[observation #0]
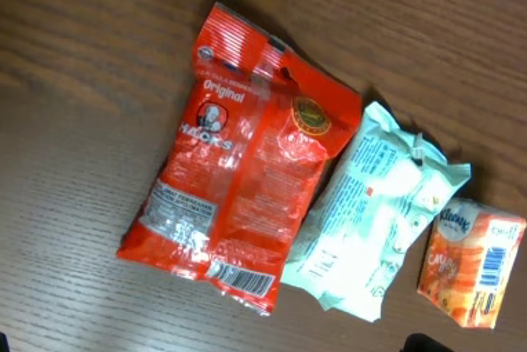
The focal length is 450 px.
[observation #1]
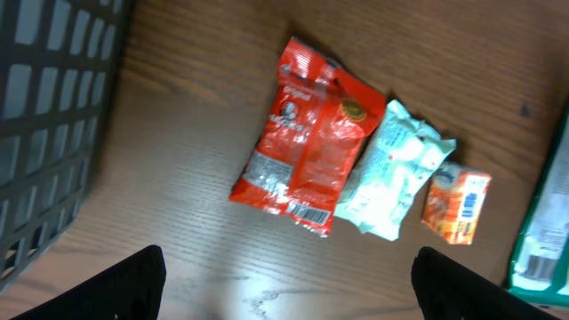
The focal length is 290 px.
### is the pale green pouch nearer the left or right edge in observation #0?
right

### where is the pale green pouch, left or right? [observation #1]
right

